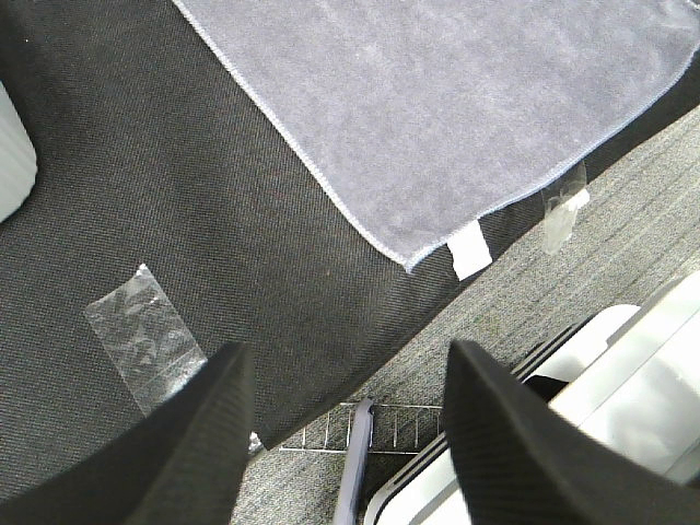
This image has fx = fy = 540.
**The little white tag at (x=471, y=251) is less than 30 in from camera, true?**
Yes.

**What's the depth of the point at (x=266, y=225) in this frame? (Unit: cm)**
Close to 34.6 cm.

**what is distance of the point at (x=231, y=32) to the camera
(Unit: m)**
Close to 0.391 m.

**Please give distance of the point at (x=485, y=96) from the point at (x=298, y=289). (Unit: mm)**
They're about 191 mm apart.

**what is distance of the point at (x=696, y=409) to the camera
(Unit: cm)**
It's 50.8 cm away.

